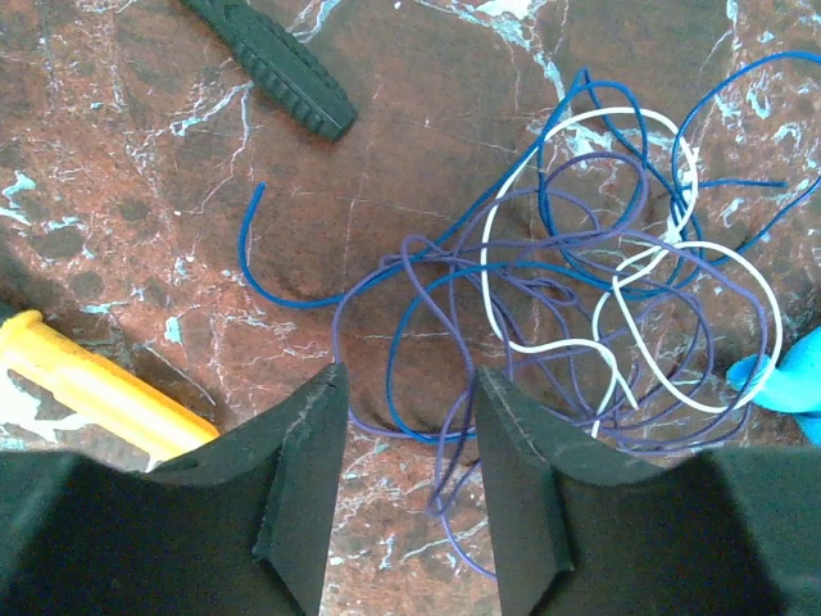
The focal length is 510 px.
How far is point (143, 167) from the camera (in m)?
0.167
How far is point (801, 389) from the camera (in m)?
0.227
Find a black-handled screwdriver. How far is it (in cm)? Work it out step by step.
Location: (280, 64)
Edges: (252, 77), (293, 36)
Size in the image = √((293 - 252)² + (77 - 36)²) = 58 px
Physical size ≈ 1.9 cm
Depth = focal length × physical size / size in the image = 510 × 1.9 / 58 = 16.7 cm
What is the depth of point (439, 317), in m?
0.199
